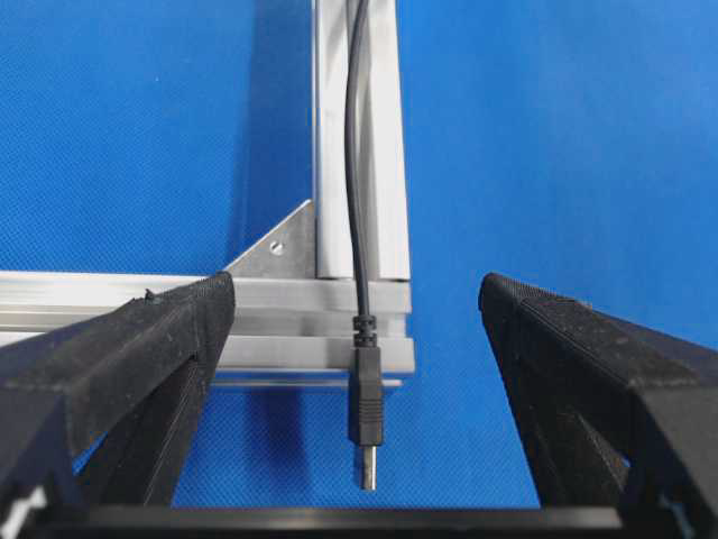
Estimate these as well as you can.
Q1. Between pixel (x=365, y=197) and pixel (x=100, y=487), which is nearer the lens?
A1. Pixel (x=100, y=487)

Q2. Please tell me the depth of pixel (x=169, y=271) as seen from the camera.
A2. 24.6 centimetres

Q3. Distance of pixel (x=296, y=301) from the lens?
A3. 22.0 centimetres

Q4. What's the camera depth reading for pixel (x=440, y=45)?
A4. 30.3 centimetres

Q5. Depth of pixel (x=295, y=148) from the viewer?
A5. 27.2 centimetres

Q6. Pixel (x=295, y=148) is how far from pixel (x=440, y=45)?
A6. 8.3 centimetres

Q7. pixel (x=117, y=120) further than 52 centimetres from cam
A7. No

